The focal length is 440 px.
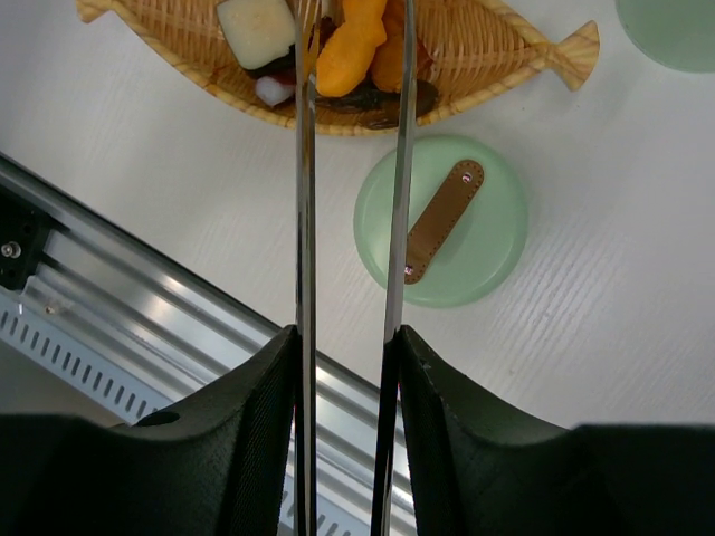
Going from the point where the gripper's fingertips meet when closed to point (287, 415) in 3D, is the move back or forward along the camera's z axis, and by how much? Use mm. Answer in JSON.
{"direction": "back", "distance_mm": 36}

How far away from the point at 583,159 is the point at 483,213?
73mm

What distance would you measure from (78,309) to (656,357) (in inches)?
16.52

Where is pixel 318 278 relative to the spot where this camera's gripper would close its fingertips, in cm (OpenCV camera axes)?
(-2.3, -1.5, 15.9)

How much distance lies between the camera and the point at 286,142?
0.298 meters

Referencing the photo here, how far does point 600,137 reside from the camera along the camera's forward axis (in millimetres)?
262

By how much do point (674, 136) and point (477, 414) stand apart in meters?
0.265

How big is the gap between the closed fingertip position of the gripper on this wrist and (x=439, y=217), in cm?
12.5

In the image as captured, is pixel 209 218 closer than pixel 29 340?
Yes

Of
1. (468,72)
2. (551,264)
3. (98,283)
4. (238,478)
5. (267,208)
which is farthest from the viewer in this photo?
(98,283)

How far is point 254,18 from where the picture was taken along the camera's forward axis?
25.7 cm

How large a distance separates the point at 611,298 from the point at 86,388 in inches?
15.71

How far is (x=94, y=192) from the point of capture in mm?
332

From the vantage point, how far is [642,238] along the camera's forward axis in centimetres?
26.6

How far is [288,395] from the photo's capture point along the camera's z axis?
0.114 m

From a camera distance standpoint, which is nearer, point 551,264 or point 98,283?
point 551,264

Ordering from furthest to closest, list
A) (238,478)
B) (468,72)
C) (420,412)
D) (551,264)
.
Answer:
(551,264), (468,72), (420,412), (238,478)

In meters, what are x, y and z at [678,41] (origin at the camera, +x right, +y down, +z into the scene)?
(0.179, -0.128, 0.242)

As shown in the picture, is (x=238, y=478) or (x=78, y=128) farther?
(x=78, y=128)

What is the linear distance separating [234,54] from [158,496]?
0.271 m

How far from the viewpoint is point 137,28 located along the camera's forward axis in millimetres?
259

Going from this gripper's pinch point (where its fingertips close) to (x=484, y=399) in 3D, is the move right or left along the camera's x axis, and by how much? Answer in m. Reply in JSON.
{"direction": "right", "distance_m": 0.029}

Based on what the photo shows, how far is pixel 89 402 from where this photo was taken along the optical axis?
0.358 m

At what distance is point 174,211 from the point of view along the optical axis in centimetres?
32.1

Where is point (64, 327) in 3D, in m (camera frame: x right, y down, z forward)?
(-0.238, 0.046, 0.352)

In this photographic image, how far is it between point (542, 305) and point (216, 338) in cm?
23.3

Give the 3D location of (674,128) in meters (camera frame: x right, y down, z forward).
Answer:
(0.187, -0.084, 0.255)
